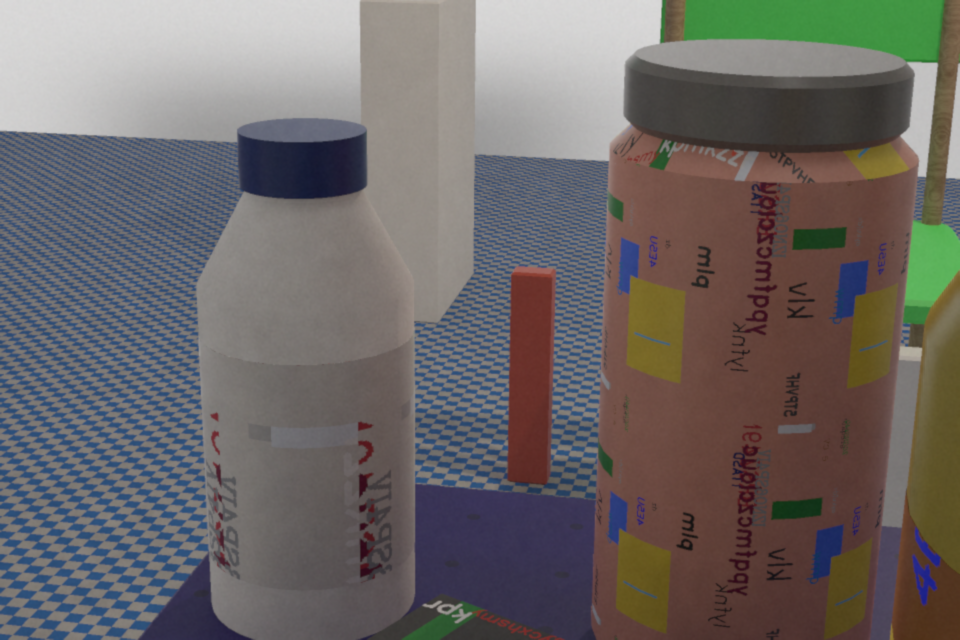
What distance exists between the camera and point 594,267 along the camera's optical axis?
359.6 centimetres

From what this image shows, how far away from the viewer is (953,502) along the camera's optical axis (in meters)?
0.147

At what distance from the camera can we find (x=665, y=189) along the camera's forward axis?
303mm

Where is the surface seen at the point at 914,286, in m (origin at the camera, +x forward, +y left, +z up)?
(1.844, -0.536, 0.041)

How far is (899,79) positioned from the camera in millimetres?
300

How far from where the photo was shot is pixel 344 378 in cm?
34.1

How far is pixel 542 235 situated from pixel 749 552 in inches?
140.72

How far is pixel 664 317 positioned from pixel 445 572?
11.9 centimetres

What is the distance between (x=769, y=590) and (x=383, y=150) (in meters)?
2.793

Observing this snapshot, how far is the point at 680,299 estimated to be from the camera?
0.306 m

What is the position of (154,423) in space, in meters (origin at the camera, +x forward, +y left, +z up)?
(2.614, 0.569, -0.181)

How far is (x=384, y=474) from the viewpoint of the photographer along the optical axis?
35.5 centimetres

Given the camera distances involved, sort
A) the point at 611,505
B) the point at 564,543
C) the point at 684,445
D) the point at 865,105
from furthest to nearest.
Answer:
the point at 564,543, the point at 611,505, the point at 684,445, the point at 865,105

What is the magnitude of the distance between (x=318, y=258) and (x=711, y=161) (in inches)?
3.66

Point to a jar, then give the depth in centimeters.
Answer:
[750, 339], 30.3 centimeters

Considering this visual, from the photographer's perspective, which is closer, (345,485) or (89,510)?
(345,485)

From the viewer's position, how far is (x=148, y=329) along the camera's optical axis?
10.198 feet

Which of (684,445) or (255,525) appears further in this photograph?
(255,525)
